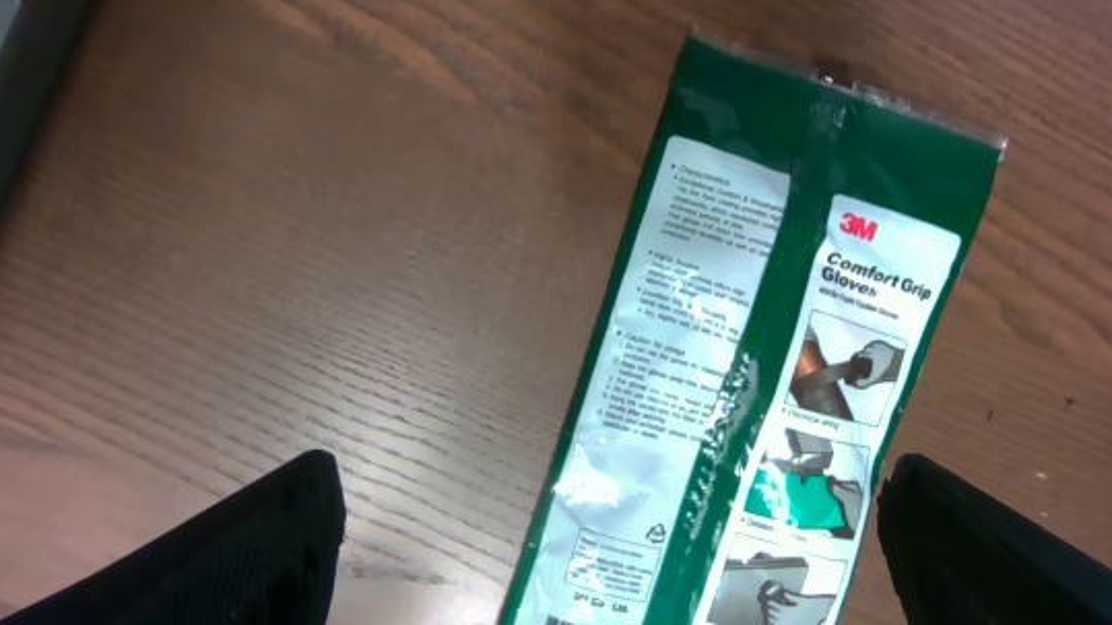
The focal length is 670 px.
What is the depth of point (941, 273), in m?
0.27
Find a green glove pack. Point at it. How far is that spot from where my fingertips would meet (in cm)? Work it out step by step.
Where the fingertips would meet: at (600, 491), depth ≈ 9.5 cm
Green glove pack: at (811, 199), depth ≈ 26.3 cm
Forward = object depth − fingertip depth = 26.3 − 9.5 = 16.8 cm
Right of the fingertips ≈ 8.1 cm
Down from the fingertips ≈ -5.6 cm
Straight-line distance = √(forward² + right² + down²) = √(16.8² + 8.1² + (-5.6)²) = 19.5 cm
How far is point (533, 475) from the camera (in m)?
0.27
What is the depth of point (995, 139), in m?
0.29
